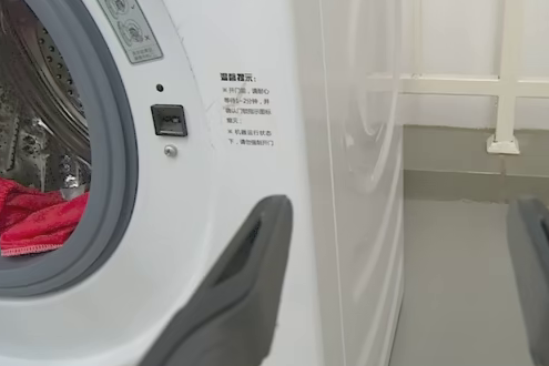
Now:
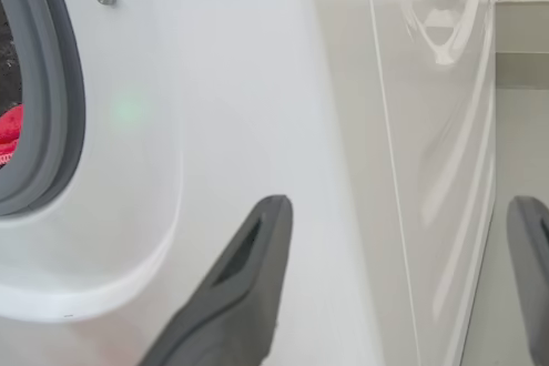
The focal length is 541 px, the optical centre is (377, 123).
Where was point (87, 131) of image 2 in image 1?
[125, 235]
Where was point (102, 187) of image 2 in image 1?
[127, 273]
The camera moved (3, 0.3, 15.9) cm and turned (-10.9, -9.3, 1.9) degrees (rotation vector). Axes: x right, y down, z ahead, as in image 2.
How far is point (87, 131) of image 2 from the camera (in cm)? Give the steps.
In image 1: (125, 235)
Lens distortion: small
Corrected for the turn = (125, 235) rotated by (10.9, 9.3, -1.9) degrees = (231, 133)
Shift in x = 231 - 87 = 144 px
Pixels from centre = 231 - 377 = -146 px
Depth = (focal length * move right - pixels from centre * move ahead) / shift = (541 * 3 - (-146) * 15.9) / 144 = (1623 - (-2321.4)) / 144 = 3944.4 / 144 = 27.4 cm
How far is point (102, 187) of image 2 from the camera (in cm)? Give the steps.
In image 1: (127, 273)
Lens distortion: small
Corrected for the turn = (127, 273) rotated by (10.9, 9.3, -1.9) degrees = (236, 167)
Shift in x = 236 - 102 = 134 px
Pixels from centre = 236 - 377 = -141 px
Depth = (focal length * move right - pixels from centre * move ahead) / shift = (541 * 3 - (-141) * 15.9) / 134 = (1623 - (-2241.9)) / 134 = 3864.9 / 134 = 28.8 cm
